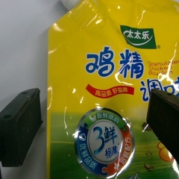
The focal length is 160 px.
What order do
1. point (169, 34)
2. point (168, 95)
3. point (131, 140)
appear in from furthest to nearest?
point (169, 34) → point (131, 140) → point (168, 95)

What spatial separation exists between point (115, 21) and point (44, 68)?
6.8 centimetres

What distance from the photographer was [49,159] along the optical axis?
0.09 meters

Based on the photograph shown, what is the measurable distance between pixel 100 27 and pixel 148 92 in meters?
0.06

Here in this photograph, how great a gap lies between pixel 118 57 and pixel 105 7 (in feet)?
0.14

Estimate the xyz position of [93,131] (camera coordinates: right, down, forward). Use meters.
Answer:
(0.002, 0.026, 0.102)

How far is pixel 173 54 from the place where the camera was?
142mm

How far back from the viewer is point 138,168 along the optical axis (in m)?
0.10

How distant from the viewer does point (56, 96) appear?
9.7 centimetres

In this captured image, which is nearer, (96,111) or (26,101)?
(26,101)

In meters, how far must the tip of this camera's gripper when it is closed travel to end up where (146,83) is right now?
0.05

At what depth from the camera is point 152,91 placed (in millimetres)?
94

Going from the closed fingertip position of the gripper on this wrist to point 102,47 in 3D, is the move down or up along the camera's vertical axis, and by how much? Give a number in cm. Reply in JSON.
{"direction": "up", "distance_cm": 3.8}

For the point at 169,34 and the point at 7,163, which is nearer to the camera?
the point at 7,163

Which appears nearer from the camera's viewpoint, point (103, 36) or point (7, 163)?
point (7, 163)

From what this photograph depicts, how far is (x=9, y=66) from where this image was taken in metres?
0.11

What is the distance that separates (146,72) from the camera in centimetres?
13.0

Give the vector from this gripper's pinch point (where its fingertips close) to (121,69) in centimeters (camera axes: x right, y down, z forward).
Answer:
(2.2, -2.2, 0.8)

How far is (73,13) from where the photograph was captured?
0.12 m

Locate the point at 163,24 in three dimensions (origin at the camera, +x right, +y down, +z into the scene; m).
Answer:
(0.065, -0.058, 0.148)

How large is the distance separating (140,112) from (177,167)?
4.0 cm

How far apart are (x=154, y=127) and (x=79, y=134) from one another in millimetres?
44

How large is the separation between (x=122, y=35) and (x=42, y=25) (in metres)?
0.06

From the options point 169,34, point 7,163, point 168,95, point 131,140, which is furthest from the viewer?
point 169,34

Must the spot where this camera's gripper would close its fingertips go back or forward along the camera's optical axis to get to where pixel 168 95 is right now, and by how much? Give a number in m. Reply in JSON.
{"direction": "back", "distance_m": 0.025}

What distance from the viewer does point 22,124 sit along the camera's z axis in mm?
67

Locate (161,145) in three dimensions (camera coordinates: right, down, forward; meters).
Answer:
(0.048, 0.038, 0.112)
